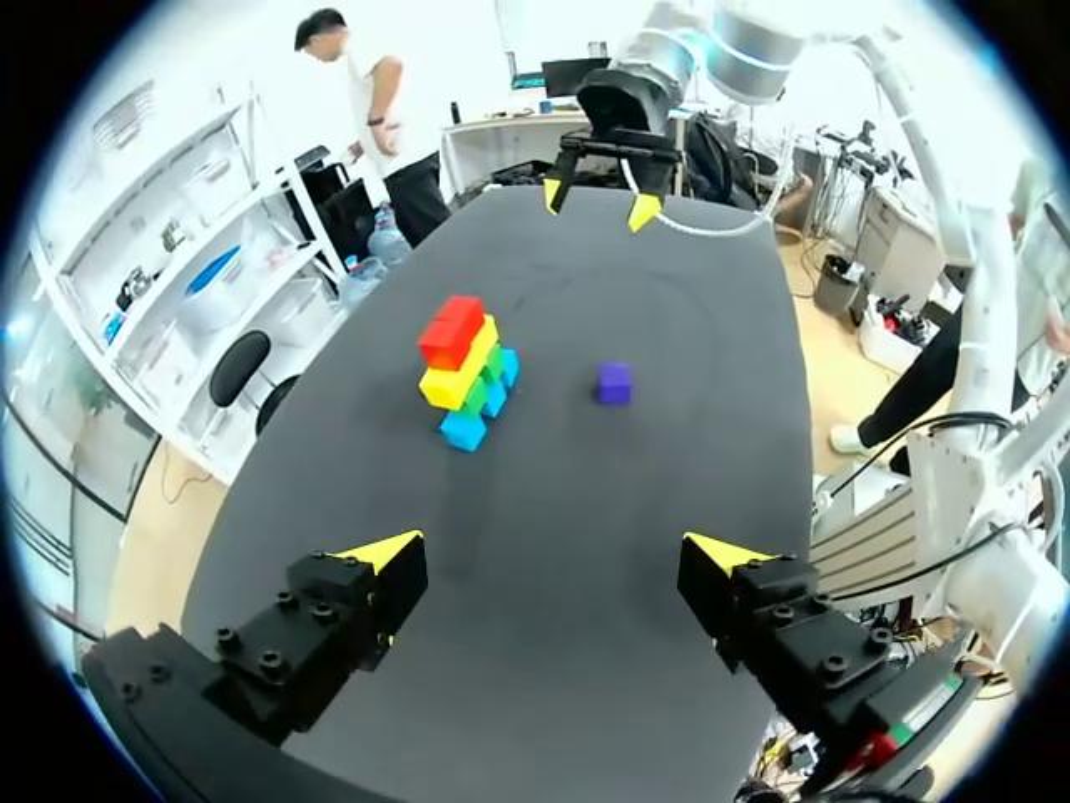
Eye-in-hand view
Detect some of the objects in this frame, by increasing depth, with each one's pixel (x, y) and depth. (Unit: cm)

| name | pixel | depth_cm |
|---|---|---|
| yellow block | [726, 556] | 8.2 |
| red block | [445, 343] | 26.3 |
| yellow block | [443, 388] | 27.9 |
| yellow block | [646, 208] | 28.2 |
| green block | [477, 397] | 31.9 |
| blue block | [463, 432] | 32.2 |
| purple cube | [614, 385] | 33.3 |
| green block | [492, 372] | 33.3 |
| blue block | [495, 392] | 34.9 |
| blue block | [510, 360] | 37.0 |
| black backpack | [718, 171] | 94.6 |
| white storage box | [305, 313] | 134.2 |
| plastic water bottle | [387, 243] | 155.8 |

